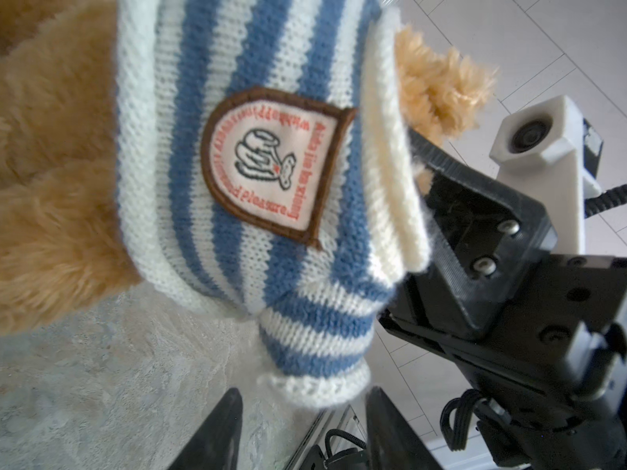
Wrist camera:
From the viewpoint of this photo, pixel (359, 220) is 6.2 centimeters away.
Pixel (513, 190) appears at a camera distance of 11.9 centimeters.
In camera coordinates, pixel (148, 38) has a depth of 6.3 centimeters.
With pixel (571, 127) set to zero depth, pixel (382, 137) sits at -8.0 centimeters.
